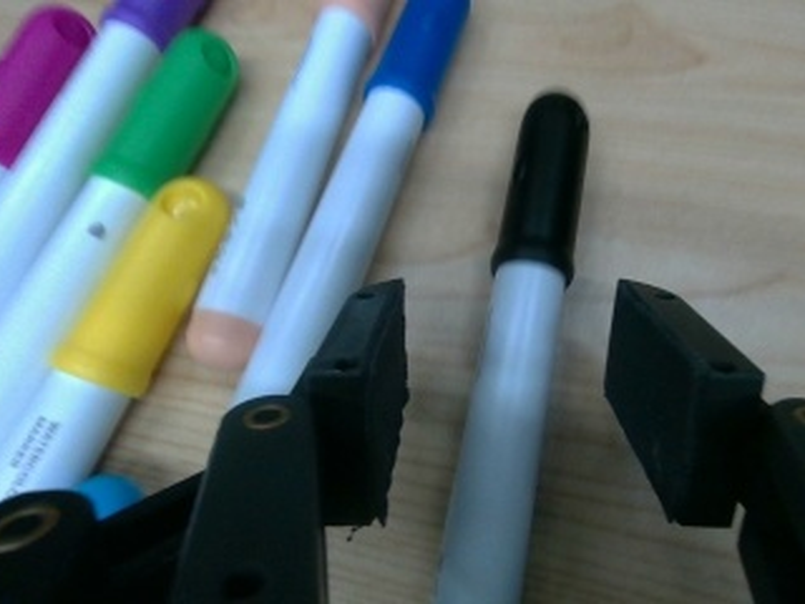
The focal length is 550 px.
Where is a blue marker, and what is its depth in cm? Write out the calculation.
Pixel: (355, 215)
Edges: (325, 189), (389, 217)
Size in the image = sqrt((389 - 325)^2 + (217 - 189)^2) = 70 px
Actual size ≈ 1.5 cm
Distance = focal length * actual size / size in the image = 550 * 1.5 / 70 = 11.8 cm
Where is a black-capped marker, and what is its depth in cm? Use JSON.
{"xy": [514, 378], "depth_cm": 10.1}
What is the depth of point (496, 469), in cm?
9.5
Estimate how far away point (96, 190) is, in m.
0.12
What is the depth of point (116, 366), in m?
0.10
